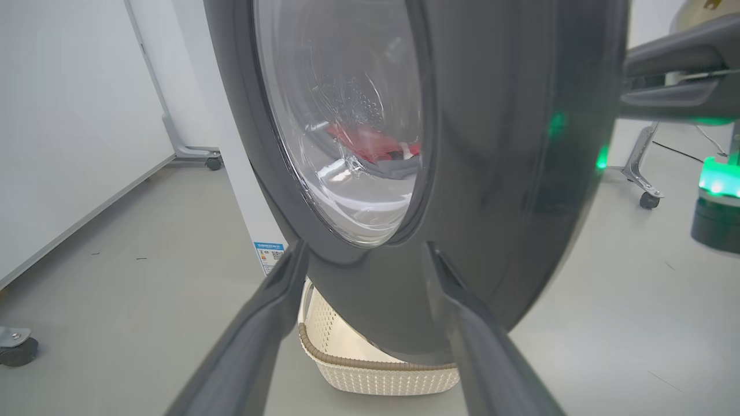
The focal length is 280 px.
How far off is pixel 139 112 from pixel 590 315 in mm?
1483

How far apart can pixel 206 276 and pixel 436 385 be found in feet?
1.98

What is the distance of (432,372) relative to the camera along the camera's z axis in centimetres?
38.0

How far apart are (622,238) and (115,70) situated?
163.5 cm

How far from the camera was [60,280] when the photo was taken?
715mm

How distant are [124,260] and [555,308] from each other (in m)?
1.10

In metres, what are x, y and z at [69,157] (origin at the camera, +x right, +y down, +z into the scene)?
(-0.856, -0.182, 0.768)

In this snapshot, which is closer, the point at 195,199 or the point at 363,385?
the point at 363,385

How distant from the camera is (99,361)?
0.53 metres

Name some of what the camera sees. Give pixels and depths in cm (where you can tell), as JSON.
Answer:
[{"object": "wheeled stand leg", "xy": [638, 149], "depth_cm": 95.8}, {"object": "white washing machine", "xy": [248, 193], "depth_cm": 53.7}, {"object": "basket", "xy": [370, 370], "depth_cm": 37.2}, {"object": "door", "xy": [509, 174]}]

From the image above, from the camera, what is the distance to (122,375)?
511 millimetres

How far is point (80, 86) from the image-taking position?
2.553ft

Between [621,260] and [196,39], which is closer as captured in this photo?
[196,39]

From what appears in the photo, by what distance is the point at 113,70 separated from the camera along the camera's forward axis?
0.87 meters

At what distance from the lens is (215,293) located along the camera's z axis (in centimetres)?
67.1

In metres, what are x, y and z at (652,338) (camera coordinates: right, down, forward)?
(0.557, 0.232, 0.527)

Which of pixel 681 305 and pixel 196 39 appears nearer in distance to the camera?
pixel 196 39

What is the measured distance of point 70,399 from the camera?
47.2cm
